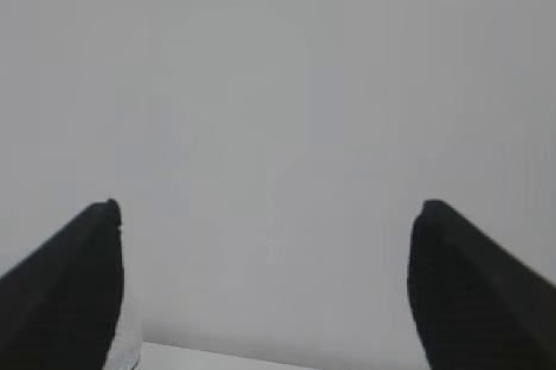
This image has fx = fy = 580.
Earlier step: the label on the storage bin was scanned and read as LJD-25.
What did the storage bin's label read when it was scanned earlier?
The storage bin's label read LJD-25.
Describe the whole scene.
Two dark gripper fingers stand apart at the lower left and lower right, in front of a plain, pale grey background. A strip of white surface shows along the bottom, and part of a pale, shiny object peeks out beside the left finger.
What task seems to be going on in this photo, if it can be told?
No specific task can be made out, as the gripper is open with nothing held between its fingers.
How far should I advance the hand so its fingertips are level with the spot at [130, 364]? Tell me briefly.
17.8 cm ahead.
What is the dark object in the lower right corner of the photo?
It is one of the gripper's black fingers.
